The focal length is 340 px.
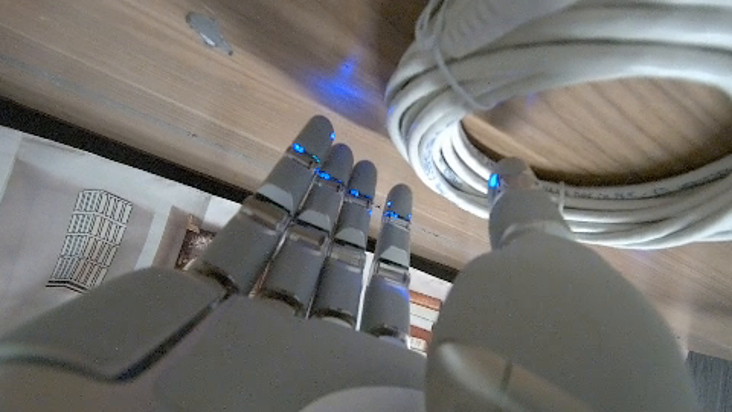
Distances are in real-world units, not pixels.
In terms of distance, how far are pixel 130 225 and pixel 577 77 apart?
0.591 metres

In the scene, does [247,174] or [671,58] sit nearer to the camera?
[671,58]

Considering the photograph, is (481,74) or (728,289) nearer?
(481,74)

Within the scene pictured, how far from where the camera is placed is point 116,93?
1.023 feet

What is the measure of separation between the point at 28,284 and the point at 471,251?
591mm

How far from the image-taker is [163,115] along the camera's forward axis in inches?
12.65

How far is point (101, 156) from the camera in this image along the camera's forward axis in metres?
0.514

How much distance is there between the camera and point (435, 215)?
0.328 meters

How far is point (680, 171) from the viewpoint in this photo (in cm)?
13.0

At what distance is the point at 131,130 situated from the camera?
1.415 ft

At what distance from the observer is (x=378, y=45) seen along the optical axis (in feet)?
0.430

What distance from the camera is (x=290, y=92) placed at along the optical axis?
7.63 inches

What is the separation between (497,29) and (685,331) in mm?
628

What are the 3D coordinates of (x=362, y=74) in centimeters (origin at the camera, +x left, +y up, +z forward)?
(0.1, 5.2, 15.2)

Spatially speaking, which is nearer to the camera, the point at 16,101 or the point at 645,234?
the point at 645,234

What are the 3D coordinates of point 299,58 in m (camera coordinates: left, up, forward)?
(0.028, 0.060, 0.159)

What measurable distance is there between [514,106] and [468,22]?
0.059 metres
